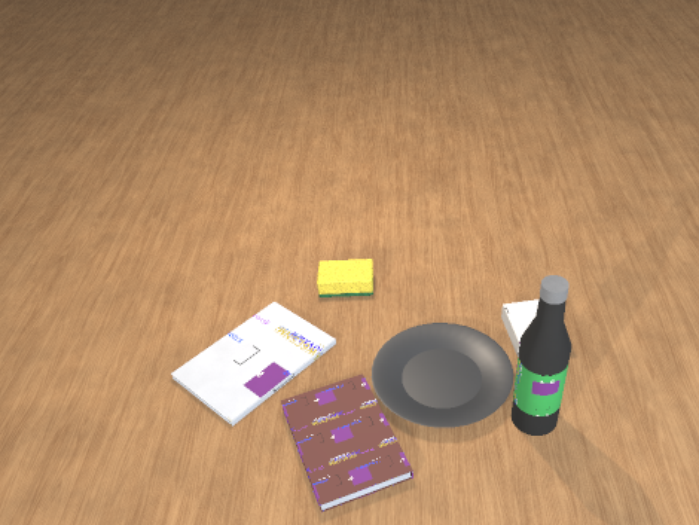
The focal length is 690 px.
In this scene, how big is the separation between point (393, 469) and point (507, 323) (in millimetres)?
304

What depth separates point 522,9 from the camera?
6.802 ft

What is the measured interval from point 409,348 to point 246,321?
260mm

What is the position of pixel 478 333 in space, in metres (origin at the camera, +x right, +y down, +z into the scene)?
(0.188, 0.105, 0.995)

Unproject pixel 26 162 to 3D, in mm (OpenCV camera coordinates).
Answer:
(-701, -215, 1538)

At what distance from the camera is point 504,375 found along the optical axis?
930 mm

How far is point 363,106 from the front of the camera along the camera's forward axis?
1.641m

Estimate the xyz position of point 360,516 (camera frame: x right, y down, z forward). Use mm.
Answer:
(13, 299, 795)

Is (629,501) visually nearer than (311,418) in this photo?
Yes

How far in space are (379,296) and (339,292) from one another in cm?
6.5

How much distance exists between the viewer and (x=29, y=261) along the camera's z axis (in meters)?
1.250

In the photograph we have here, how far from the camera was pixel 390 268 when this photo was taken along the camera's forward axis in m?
1.156

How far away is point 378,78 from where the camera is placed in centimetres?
176.0

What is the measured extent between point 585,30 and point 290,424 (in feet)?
4.990

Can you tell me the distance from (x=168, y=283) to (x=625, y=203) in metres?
0.830

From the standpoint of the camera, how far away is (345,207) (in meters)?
1.310

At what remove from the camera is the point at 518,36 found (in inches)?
75.32

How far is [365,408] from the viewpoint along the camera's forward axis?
90.3 cm

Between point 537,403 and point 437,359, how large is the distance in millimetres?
187
